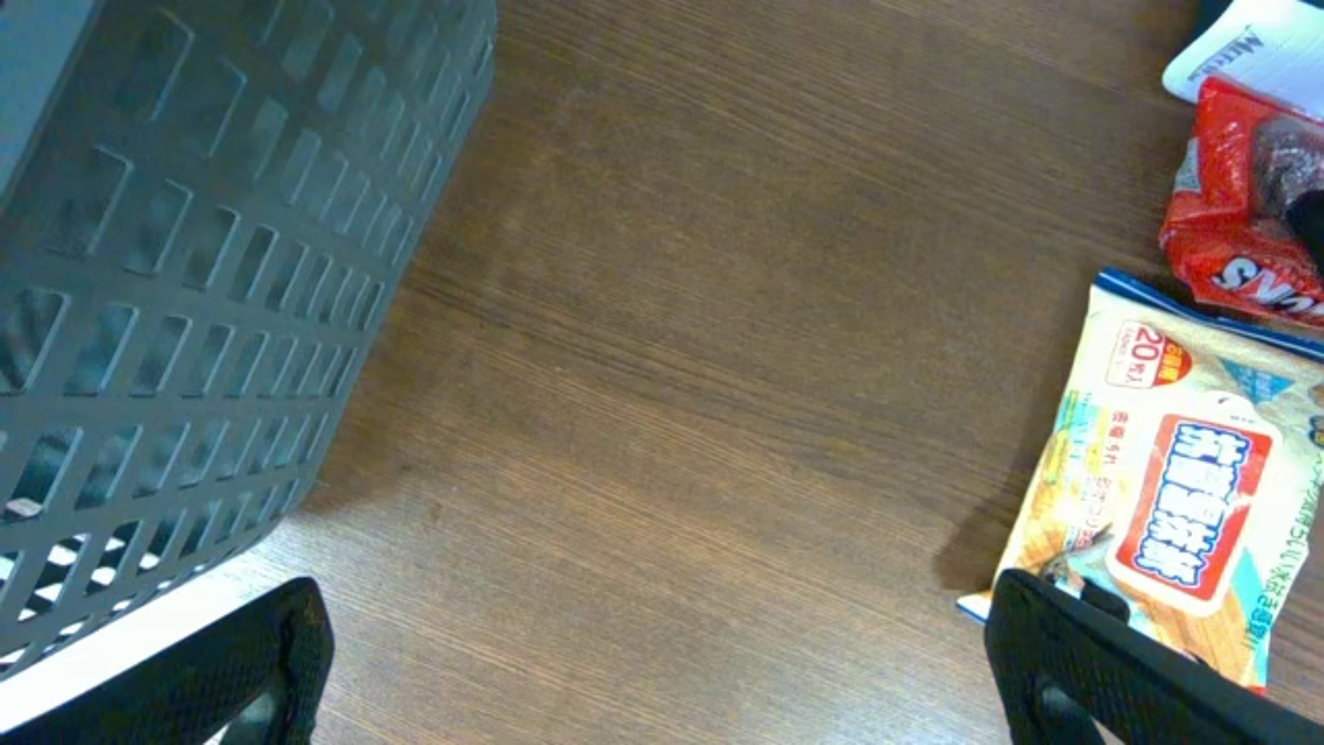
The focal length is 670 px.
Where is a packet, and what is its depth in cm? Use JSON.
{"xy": [1244, 207], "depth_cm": 36.7}
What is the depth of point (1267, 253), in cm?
36.3
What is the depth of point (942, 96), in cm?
40.1
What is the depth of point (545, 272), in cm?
39.5
